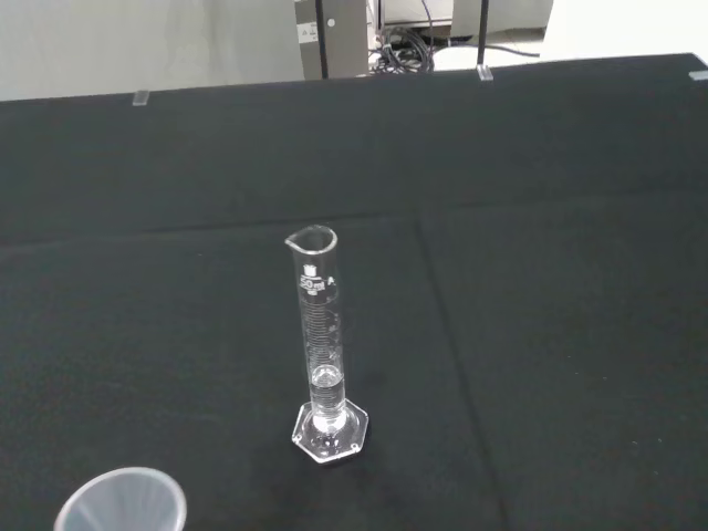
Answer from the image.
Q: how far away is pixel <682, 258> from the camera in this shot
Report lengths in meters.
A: 0.689 m.
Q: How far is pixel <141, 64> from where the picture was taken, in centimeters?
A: 188.8 cm.
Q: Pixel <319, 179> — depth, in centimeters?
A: 81.2 cm.
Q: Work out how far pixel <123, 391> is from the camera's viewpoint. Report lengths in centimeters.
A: 57.8 cm.
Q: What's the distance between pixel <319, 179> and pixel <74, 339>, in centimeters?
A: 33.2 cm.
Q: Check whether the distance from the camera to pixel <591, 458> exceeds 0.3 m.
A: Yes.
